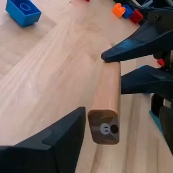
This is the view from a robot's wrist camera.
Q1. Tell me if point [48, 100] is beyond 10 cm from the camera.
A) Yes
B) No
A1. A

Q2. Compute the depth of the wooden bar near [106, 101] in camera coordinates.
A) 37 cm
B) 23 cm
C) 14 cm
D) 9 cm
A2. D

Q3. For this image, determine the depth of point [10, 126].
A) 17 cm
B) 10 cm
C) 29 cm
A3. A

Q4. camera to point [50, 35] distance pls
A) 42 cm
B) 26 cm
A4. B

Q5. Please report the distance between the lens and point [139, 129].
A) 3 cm
B) 6 cm
C) 13 cm
D) 27 cm
A5. D

Q6. Tell me the distance between the camera and point [118, 72].
A) 19 cm
B) 4 cm
C) 7 cm
D) 11 cm
A6. D

Q7. distance from camera to point [25, 141]?
A) 7 cm
B) 3 cm
A7. A

